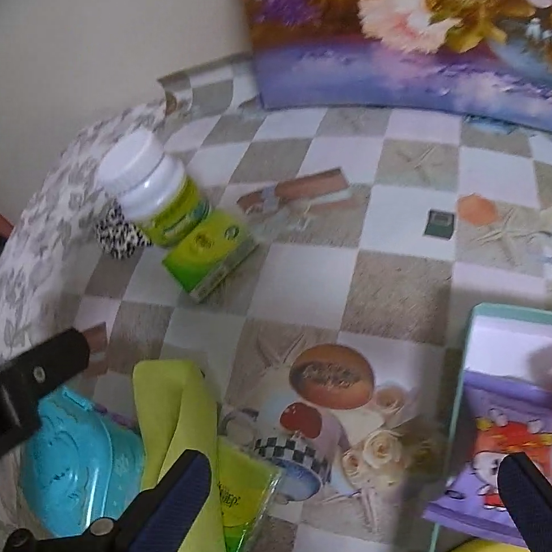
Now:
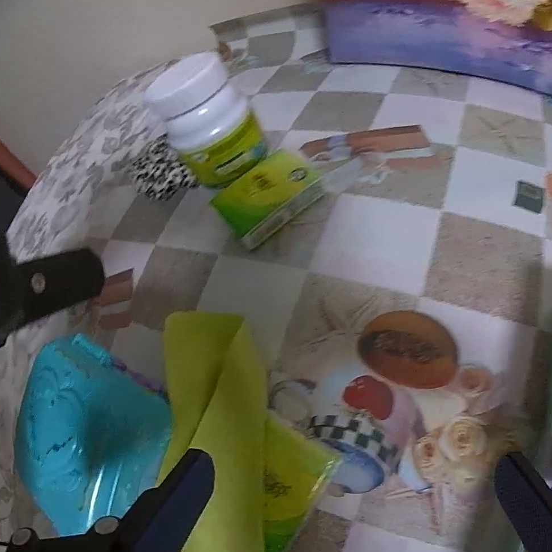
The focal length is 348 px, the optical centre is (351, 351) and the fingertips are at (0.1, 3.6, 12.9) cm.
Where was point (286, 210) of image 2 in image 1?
[224, 264]
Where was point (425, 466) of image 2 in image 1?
[352, 474]
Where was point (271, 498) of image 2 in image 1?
[226, 508]
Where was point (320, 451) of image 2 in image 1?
[263, 467]
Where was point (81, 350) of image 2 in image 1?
[69, 400]
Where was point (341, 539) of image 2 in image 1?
[290, 540]
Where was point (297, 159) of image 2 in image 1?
[232, 215]
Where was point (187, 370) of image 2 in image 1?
[153, 409]
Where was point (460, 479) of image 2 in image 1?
[383, 484]
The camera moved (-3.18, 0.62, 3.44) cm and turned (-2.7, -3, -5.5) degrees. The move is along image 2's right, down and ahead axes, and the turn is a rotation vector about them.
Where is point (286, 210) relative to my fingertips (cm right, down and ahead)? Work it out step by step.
Match in image 1: (224, 264)
Lens distortion: too large to triangulate
Depth by eye: about 19.5 cm
Right of the camera: about -3.9 cm
Down from the camera: about -8.5 cm
Offset = (right, down, depth) - fingertips = (-3.9, -8.5, 19.5) - (0.1, 3.6, 12.9) = (-4.0, -12.1, 6.6) cm
Between the fingers? no
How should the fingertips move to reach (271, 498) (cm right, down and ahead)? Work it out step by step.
Match in image 1: (226, 508)
Lens distortion: too large to triangulate
Depth by eye: about 14.5 cm
Right of the camera: about -3.6 cm
Down from the camera: about 6.7 cm
Offset = (right, down, depth) - fingertips = (-3.6, 6.7, 14.5) - (0.1, 3.6, 12.9) = (-3.7, 3.1, 1.6) cm
Between the fingers? no
